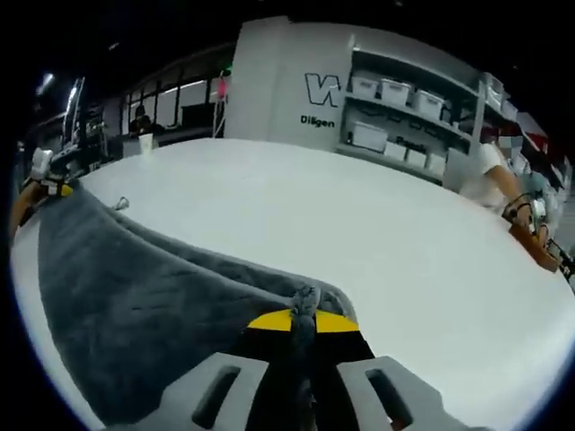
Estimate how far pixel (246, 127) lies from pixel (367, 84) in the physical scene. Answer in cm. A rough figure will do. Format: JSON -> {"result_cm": 171}
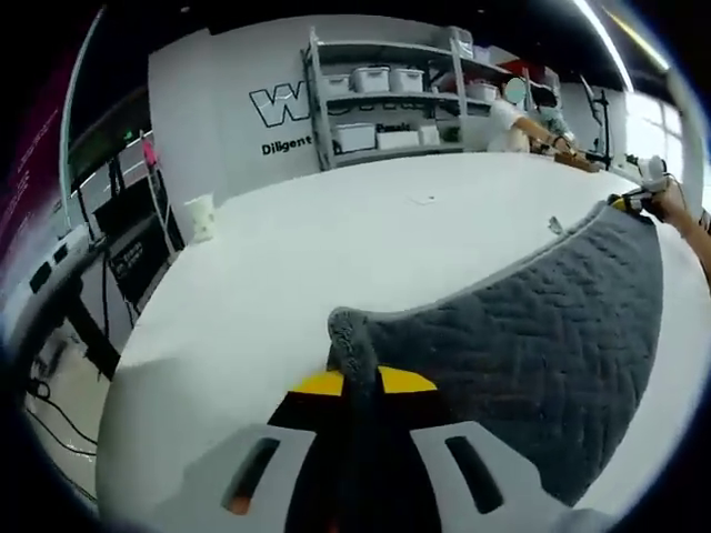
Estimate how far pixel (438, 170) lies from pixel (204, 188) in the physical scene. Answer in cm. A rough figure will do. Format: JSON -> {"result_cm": 227}
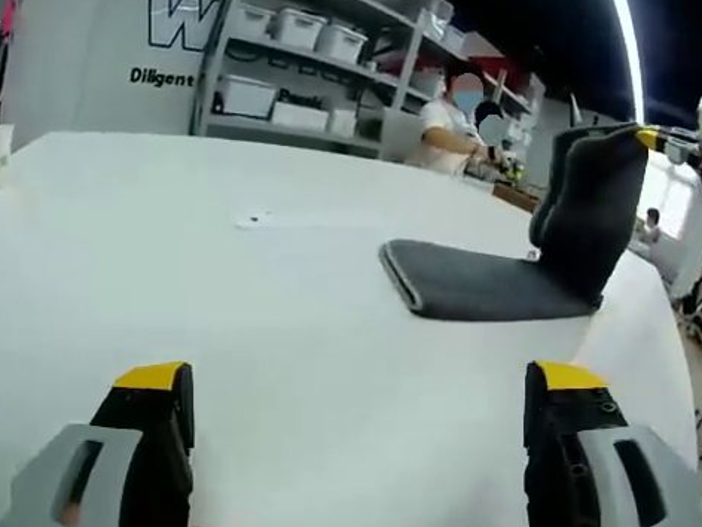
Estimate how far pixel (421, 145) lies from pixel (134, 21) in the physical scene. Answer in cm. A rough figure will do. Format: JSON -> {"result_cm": 226}
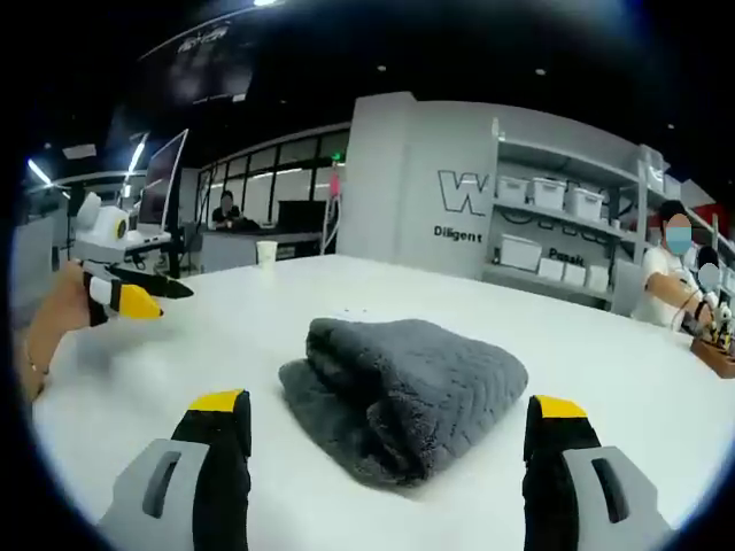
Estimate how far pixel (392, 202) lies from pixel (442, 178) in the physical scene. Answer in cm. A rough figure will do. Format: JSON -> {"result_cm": 63}
